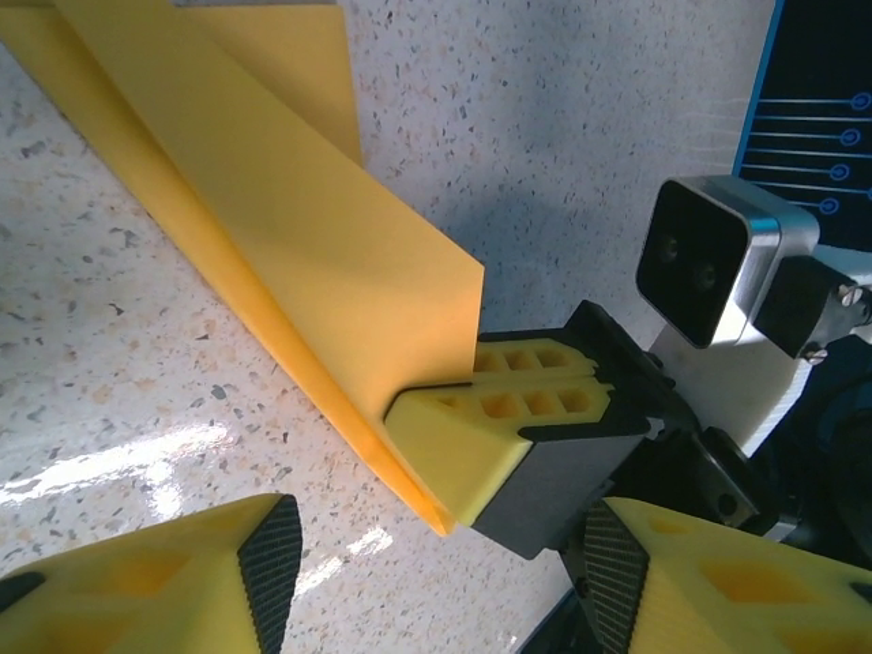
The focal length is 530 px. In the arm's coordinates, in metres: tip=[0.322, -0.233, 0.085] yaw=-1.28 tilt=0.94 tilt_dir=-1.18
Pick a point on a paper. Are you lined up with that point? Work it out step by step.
Paper: pixel (271, 232)
Going straight down, the gripper lands at: (209, 394)
Gap right in the picture ≈ 0.006 m
Gap up in the picture ≈ 0.044 m
Picture right, in the arm's axes = (cos(yaw), sin(yaw)) = (cos(-1.28), sin(-1.28)) = (0.287, -0.958)
Picture up, in the arm's axes = (-sin(yaw), cos(yaw)) = (0.958, 0.287)
Move = gap right × picture right + gap up × picture up = 0.006 × (0.287, -0.958) + 0.044 × (0.958, 0.287) = (0.044, 0.007) m
New position = tip + move = (0.322, -0.233) + (0.044, 0.007) = (0.366, -0.226) m
Length of the move = √(0.044² + 0.007²) = 0.045 m
Lined up (within 0.02 m)? 0.045 ≥ 0.02, so no
